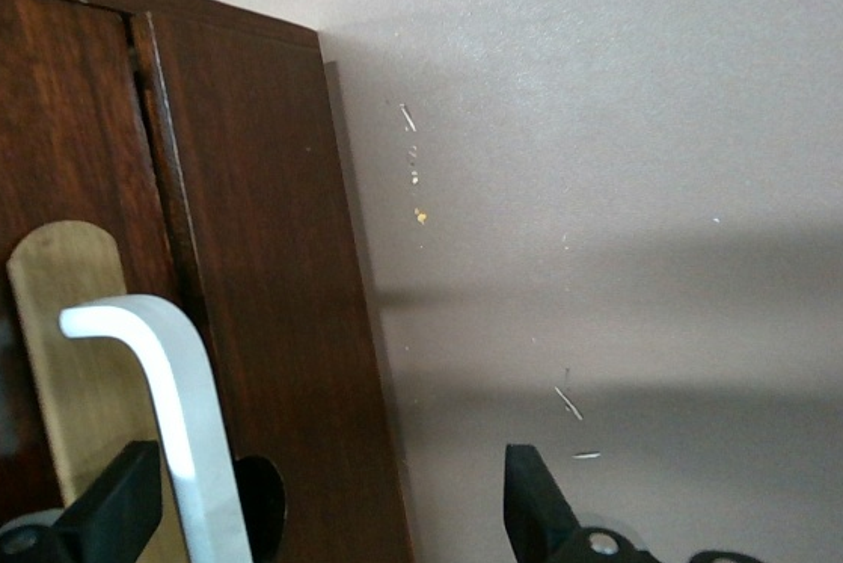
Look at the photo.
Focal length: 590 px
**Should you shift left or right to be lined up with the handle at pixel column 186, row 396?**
left

